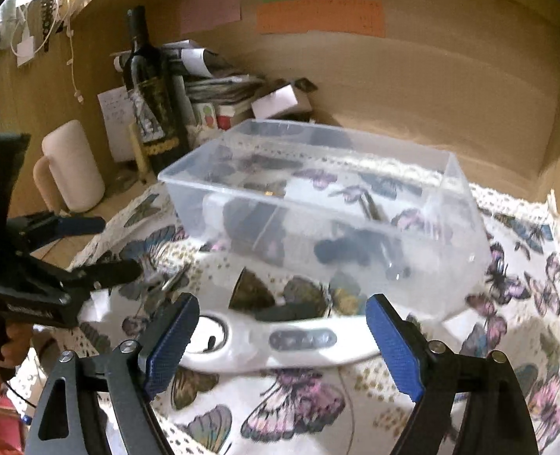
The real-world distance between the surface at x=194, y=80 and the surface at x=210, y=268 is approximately thirty centimetres.
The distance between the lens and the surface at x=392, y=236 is twelve centimetres.
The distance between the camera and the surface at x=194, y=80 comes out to thirty-one centimetres.
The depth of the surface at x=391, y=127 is thirty-four centimetres.
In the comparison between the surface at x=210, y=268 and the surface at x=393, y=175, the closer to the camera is the surface at x=210, y=268.
